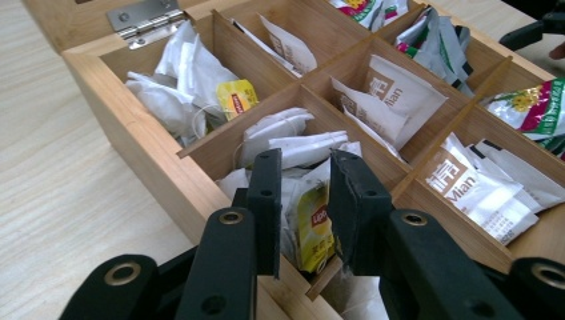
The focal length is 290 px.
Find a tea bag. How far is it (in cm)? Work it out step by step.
Position in the image: (281, 124)
Edge pixels: (241, 150), (306, 111)
Span in the image = sqrt((306 - 241)^2 + (150 - 111)^2) = 76 px
True span: about 4.0 cm
Distance = focal length * true span / span in the image = 290 * 4.0 / 76 = 15.3 cm
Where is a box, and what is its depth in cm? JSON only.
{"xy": [177, 171], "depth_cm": 11.1}
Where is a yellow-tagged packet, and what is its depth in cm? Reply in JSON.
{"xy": [236, 95], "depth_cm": 15.2}
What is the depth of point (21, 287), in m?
0.145
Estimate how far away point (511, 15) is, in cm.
39.3
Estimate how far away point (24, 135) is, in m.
0.188
